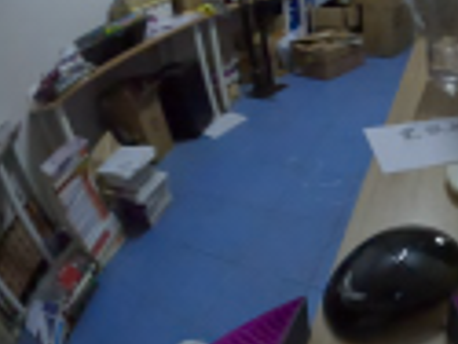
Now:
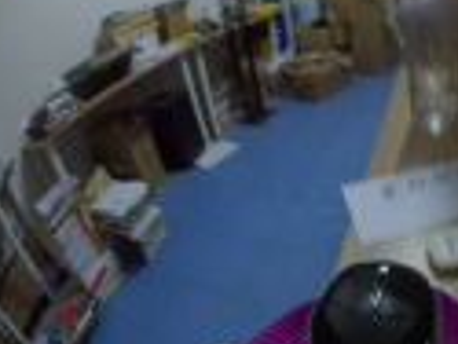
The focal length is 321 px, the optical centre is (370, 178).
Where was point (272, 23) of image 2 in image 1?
[286, 1]
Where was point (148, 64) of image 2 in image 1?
[162, 31]
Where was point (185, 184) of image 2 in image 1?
[192, 153]
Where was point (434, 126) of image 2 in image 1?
[449, 87]
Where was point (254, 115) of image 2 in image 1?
[263, 89]
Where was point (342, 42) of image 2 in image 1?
[354, 22]
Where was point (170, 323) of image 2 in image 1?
[170, 287]
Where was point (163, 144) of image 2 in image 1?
[171, 113]
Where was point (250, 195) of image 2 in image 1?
[257, 165]
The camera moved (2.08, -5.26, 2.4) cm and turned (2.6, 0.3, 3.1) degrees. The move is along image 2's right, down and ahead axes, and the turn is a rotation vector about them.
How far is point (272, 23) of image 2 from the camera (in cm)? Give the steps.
Match in image 1: (286, 1)
Lens distortion: too large to triangulate
Estimated depth ≈ 271.6 cm
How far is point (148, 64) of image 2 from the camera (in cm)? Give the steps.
Match in image 1: (162, 31)
Lens distortion: too large to triangulate
Estimated depth ≈ 143.1 cm
